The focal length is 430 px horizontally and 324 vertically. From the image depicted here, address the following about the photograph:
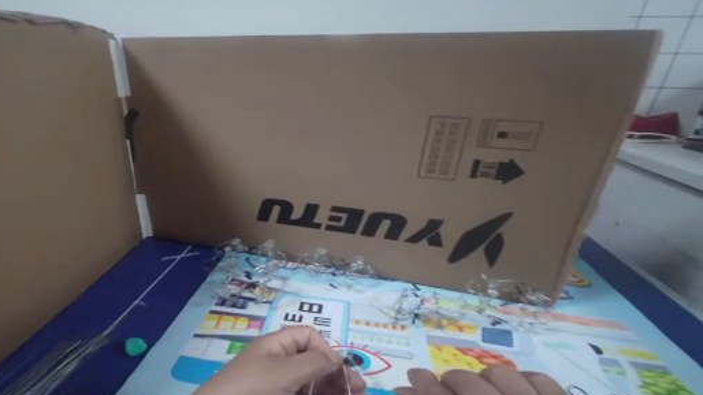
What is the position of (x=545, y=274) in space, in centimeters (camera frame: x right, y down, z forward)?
(24.8, 13.6, 64.6)

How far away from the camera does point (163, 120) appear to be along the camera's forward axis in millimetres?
636

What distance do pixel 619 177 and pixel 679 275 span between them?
314mm

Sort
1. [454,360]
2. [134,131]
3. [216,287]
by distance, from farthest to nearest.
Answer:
[134,131] → [216,287] → [454,360]

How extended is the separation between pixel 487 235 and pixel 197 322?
41.3cm

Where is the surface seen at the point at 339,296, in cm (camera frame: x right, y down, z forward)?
(-2.2, 18.6, 62.1)

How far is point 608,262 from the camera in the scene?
95.7 cm

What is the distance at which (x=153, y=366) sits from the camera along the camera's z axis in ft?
1.430

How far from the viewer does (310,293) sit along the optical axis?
0.615 metres

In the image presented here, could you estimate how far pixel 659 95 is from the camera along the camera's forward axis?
3.959 feet

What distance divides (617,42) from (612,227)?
0.691 m

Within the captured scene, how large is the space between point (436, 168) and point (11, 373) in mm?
585

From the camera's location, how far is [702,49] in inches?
45.14

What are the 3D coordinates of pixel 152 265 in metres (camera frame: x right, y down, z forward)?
(-0.325, 0.149, 0.660)

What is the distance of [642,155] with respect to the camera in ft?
3.296

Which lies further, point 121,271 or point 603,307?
point 603,307

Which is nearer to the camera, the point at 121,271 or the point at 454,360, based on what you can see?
the point at 454,360

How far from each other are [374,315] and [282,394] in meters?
0.327

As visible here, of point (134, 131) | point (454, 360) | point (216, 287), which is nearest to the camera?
point (454, 360)

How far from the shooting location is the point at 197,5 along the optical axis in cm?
103.4

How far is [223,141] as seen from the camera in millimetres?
630

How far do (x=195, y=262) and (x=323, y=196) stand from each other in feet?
0.851

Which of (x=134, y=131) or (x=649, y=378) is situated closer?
(x=649, y=378)
